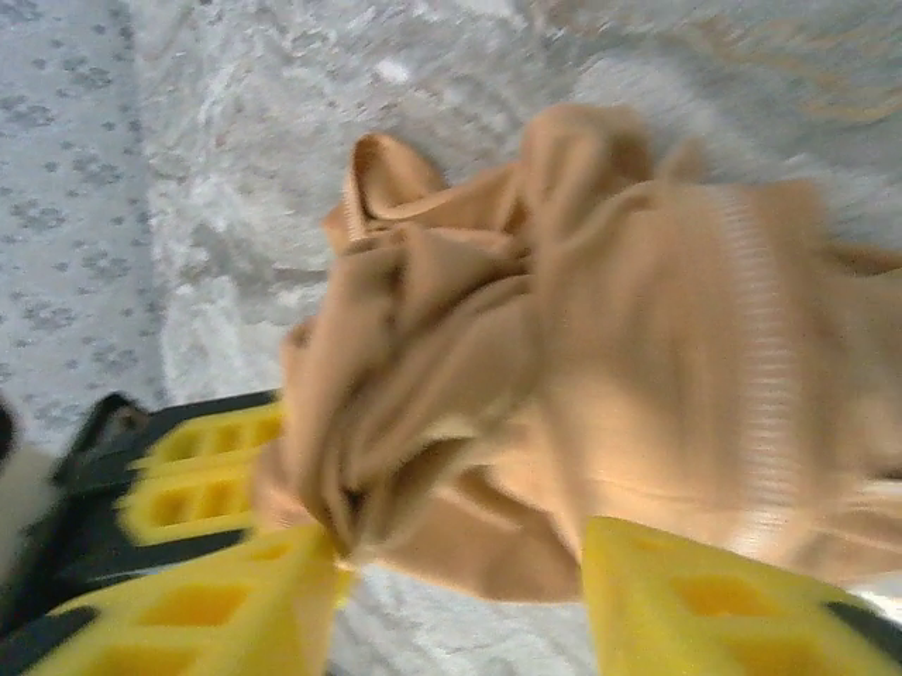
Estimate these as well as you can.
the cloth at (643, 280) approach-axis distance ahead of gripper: 7.4 cm
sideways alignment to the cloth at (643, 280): right 5.1 cm
